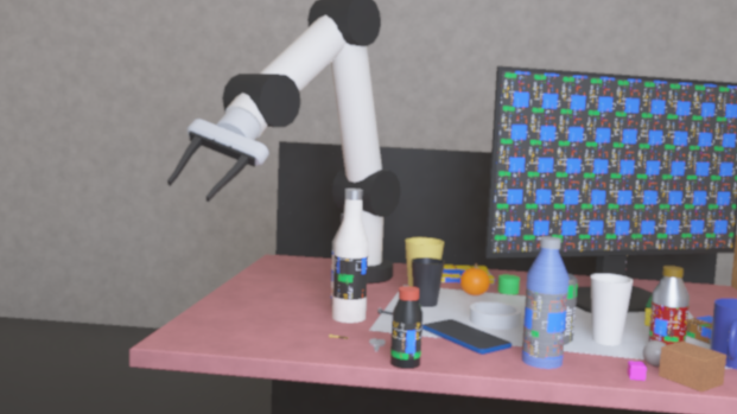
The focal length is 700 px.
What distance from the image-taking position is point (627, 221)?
1431mm

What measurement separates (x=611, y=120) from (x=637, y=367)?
0.559 metres

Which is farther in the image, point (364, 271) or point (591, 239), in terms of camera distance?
point (591, 239)

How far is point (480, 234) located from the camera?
1.835m

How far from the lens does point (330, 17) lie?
1.394 meters

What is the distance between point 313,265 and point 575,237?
2.018 feet

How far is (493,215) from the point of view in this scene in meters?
1.348

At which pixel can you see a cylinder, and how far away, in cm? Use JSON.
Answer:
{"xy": [508, 285], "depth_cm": 147.2}

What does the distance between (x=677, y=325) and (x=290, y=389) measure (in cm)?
115.2

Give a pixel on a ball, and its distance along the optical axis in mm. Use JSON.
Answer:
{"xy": [653, 352], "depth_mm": 1060}

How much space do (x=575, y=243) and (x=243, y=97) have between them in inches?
27.92

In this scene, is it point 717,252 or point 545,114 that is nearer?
point 545,114

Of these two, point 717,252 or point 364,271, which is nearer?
point 364,271

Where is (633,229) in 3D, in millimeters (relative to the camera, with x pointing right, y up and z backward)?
(547, -46, -1438)

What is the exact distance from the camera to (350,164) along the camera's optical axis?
150.6cm

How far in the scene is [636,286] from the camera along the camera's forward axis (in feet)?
5.072

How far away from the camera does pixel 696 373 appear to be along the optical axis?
0.986m

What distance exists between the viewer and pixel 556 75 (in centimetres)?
134.1

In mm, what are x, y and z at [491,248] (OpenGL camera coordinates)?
(239, -80, -1357)

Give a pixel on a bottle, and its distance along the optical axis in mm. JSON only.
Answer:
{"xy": [669, 307], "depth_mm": 1107}
